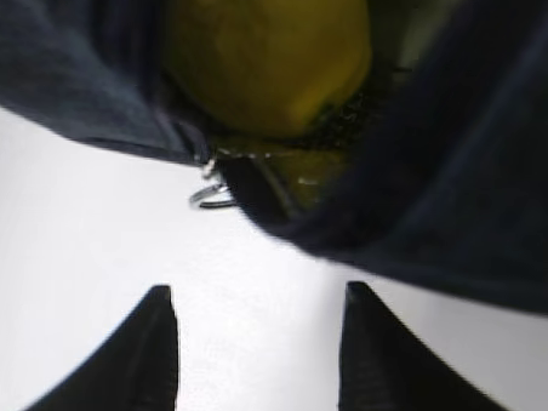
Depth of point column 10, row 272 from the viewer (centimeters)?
I'd estimate 24.8 cm.

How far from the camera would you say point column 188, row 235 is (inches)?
It's roughly 8.9 in from the lens.

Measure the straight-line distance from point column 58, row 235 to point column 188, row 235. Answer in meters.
Estimated: 0.057 m.

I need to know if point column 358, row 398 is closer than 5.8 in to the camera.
Yes

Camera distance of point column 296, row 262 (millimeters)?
Looks like 217 mm.

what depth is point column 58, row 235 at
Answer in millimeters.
That's 242 mm.

